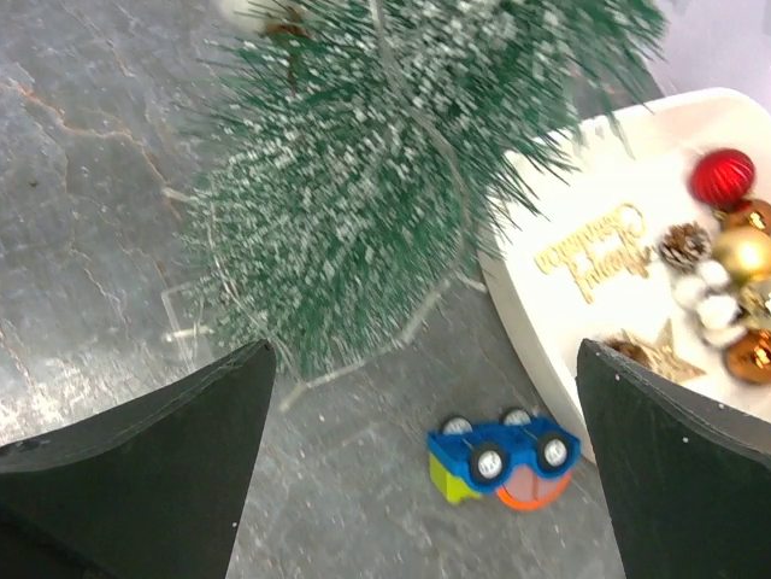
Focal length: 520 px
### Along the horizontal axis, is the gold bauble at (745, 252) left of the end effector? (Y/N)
N

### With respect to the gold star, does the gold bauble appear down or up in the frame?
Up

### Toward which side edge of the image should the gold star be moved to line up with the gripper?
Left

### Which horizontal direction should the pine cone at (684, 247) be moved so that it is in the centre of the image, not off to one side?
Left

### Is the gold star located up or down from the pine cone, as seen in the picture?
Down

